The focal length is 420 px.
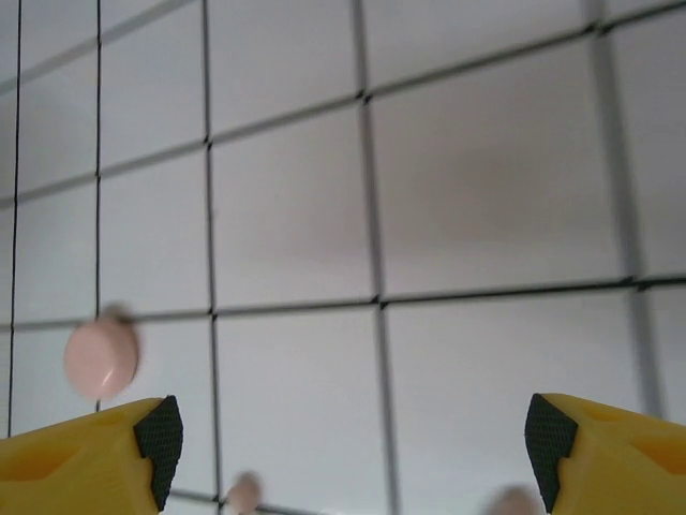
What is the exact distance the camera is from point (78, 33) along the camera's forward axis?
0.313 metres

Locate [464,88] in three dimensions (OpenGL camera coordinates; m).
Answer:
(0.054, 0.076, -0.185)

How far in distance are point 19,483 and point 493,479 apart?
162mm

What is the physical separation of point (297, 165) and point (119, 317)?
0.509 feet

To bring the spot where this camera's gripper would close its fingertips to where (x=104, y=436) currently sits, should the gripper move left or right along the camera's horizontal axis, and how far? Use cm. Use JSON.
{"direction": "left", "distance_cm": 4.3}

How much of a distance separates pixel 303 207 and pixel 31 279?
240mm

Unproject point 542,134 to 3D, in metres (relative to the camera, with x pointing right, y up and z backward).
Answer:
(0.081, 0.052, -0.170)

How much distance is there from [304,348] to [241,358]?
4.0 cm

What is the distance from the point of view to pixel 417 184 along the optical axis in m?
0.191

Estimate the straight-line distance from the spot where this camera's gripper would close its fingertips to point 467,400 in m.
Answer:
0.099

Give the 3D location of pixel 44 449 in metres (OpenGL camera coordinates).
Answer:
(-0.050, -0.031, -0.070)

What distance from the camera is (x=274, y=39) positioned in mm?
233

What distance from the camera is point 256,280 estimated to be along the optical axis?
0.226 meters

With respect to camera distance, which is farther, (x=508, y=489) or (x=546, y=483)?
(x=508, y=489)

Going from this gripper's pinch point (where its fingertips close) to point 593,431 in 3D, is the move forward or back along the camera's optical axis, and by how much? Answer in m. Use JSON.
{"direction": "back", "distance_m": 0.023}

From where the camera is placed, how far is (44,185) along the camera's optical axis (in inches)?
12.49

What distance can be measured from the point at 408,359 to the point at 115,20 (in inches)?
12.01

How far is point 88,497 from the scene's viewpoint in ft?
0.207

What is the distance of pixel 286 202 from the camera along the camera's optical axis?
0.726 feet

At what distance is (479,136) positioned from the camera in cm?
18.1

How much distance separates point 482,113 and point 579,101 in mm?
37

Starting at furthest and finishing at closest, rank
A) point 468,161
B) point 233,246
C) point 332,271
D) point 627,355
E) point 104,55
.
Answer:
point 104,55, point 233,246, point 332,271, point 468,161, point 627,355

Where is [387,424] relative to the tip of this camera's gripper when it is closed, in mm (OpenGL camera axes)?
(18, -38, -96)

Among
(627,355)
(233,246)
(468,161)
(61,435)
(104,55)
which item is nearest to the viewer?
(61,435)

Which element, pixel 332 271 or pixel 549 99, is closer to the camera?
pixel 549 99

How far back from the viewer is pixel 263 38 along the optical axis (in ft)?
0.776

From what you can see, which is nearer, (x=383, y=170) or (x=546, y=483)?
(x=546, y=483)
